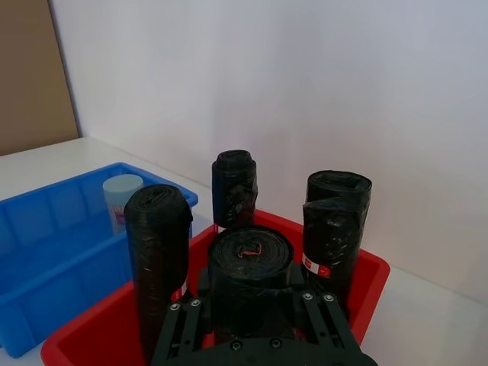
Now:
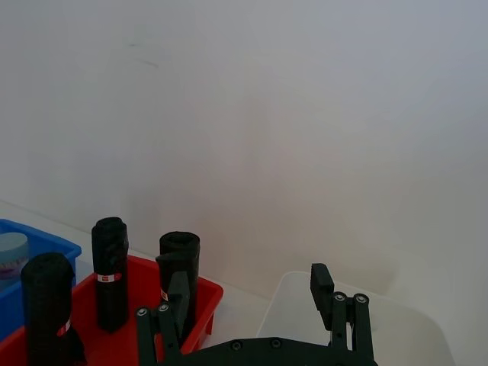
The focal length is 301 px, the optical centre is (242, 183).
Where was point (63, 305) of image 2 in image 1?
[178, 259]
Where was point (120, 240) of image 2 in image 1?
[249, 181]
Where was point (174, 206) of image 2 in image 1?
[308, 150]
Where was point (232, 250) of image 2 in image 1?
[389, 212]
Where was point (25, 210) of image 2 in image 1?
[145, 160]
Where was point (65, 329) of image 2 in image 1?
[180, 293]
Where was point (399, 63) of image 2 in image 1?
out of view
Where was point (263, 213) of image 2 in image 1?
[453, 156]
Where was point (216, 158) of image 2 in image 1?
[378, 75]
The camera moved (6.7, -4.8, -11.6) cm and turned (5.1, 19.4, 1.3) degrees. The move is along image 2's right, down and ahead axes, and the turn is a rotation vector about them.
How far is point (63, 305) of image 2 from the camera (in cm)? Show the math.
Match in image 1: (178, 259)
Lens distortion: small
With the camera's turn undone = (178, 259) rotated by (-5.1, -19.4, -1.3) degrees = (57, 305)
Disparity in x = 57 - 63 = -6 px, too small to triangulate
Depth: about 28.8 cm
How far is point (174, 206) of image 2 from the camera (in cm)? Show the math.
Match in image 1: (308, 150)
Lens distortion: small
With the camera's turn undone = (308, 150) rotated by (-5.1, -19.4, -1.3) degrees = (204, 177)
Disparity in x = 204 - 174 = 30 px
Pixels from centre = 204 - 242 = -38 px
Depth = (focal length * move right - pixels from centre * move ahead) / disparity = (301 * 6.7 - (-38) * (-11.6)) / 30 = (2016.7 - 440.8) / 30 = 1575.9 / 30 = 52.5 cm
